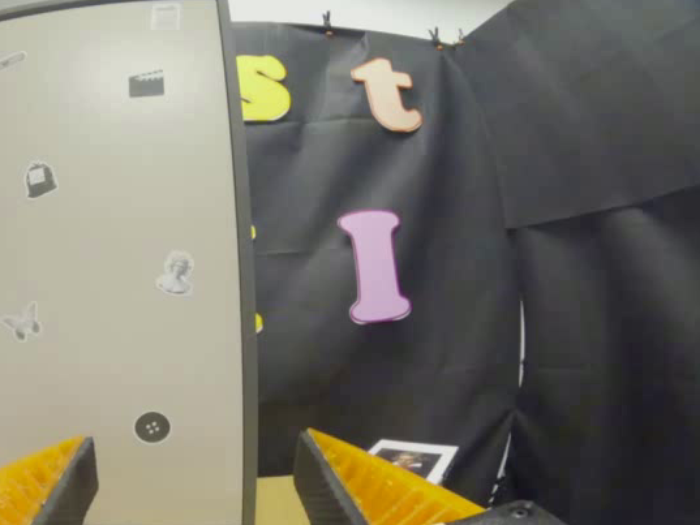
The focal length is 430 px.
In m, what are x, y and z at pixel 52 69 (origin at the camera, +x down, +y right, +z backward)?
(-0.286, -0.335, -0.370)

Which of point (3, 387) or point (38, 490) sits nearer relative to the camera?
point (38, 490)

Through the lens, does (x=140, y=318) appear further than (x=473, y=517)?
Yes

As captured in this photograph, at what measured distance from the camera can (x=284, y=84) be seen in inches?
42.61

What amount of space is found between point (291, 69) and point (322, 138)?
10.39 inches

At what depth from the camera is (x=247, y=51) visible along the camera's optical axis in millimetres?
1063

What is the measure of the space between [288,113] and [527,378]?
40.90 inches

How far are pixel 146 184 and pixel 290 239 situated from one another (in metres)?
0.655

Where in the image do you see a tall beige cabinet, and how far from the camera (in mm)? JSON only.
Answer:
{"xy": [107, 270], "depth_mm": 372}

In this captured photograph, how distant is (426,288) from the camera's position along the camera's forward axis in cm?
108.4

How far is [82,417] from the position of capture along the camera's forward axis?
348mm

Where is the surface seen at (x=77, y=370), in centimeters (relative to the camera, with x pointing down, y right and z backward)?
(13.1, -27.3, -35.1)

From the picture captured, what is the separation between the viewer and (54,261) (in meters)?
0.353

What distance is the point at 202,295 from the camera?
0.403m

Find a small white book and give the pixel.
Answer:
(412, 459)

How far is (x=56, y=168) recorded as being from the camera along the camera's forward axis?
1.188 feet

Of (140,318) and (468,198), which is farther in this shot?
(468,198)

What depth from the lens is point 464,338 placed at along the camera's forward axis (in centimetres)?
109.4

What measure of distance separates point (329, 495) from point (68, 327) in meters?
0.375
